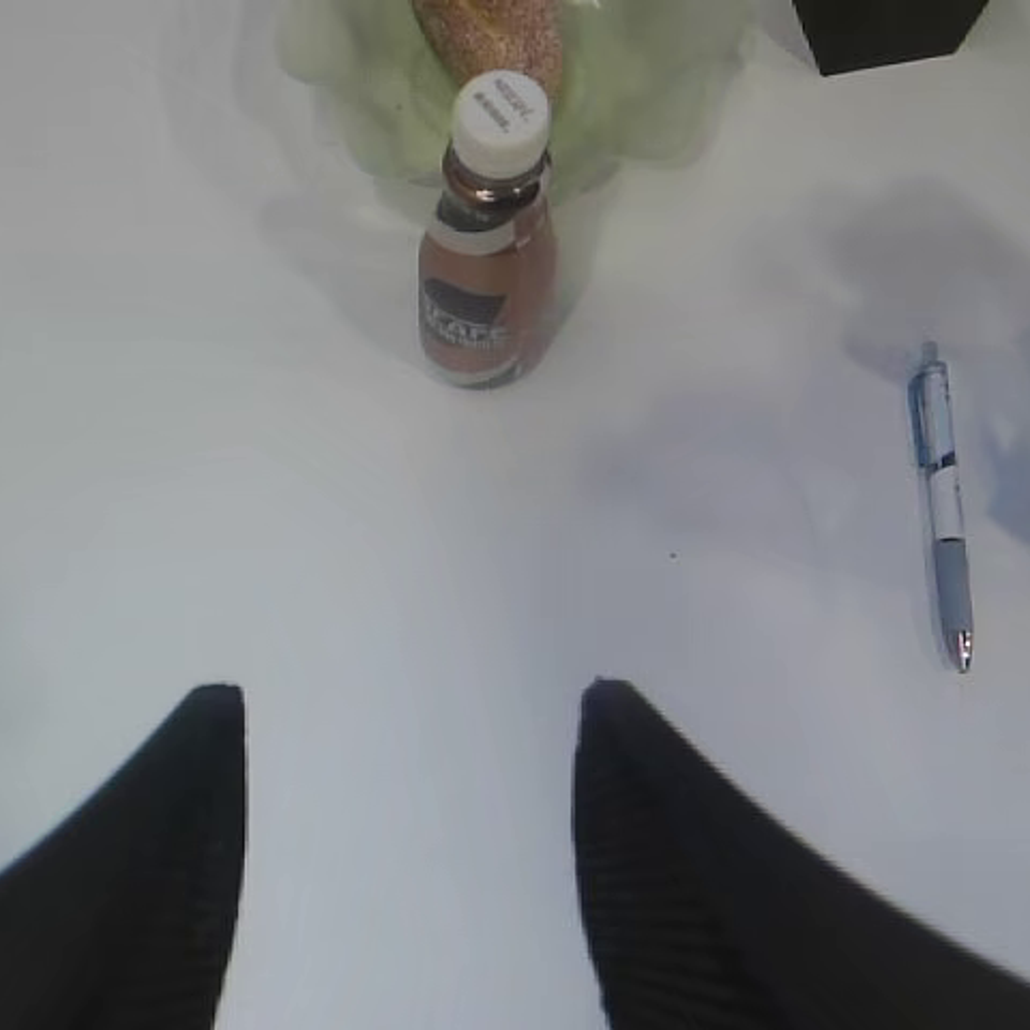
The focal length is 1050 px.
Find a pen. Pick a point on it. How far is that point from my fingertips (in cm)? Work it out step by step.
Where the fingertips would meet: at (411, 759), depth ≈ 12.0 cm
Pen: at (932, 406), depth ≈ 47.1 cm
Forward = object depth − fingertip depth = 47.1 − 12.0 = 35.1 cm
Right of the fingertips ≈ 23.7 cm
Down from the fingertips ≈ -6.5 cm
Straight-line distance = √(forward² + right² + down²) = √(35.1² + 23.7² + (-6.5)²) = 42.8 cm
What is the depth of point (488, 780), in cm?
43.3
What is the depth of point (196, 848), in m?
0.092
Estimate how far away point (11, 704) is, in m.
0.452
